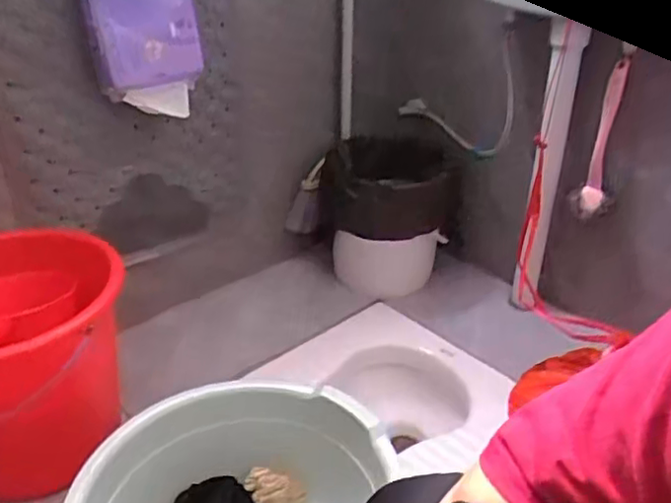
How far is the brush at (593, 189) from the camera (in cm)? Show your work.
Edges: (631, 54), (575, 215)
Actual span across the view ~ 28.9 cm
Apparent span = sqrt((631 - 575)**2 + (215 - 54)**2) = 170 px
Focal length ~ 630 px
Depth = focal length * actual span / apparent span = 630 * 28.9 / 170 = 107.1 cm
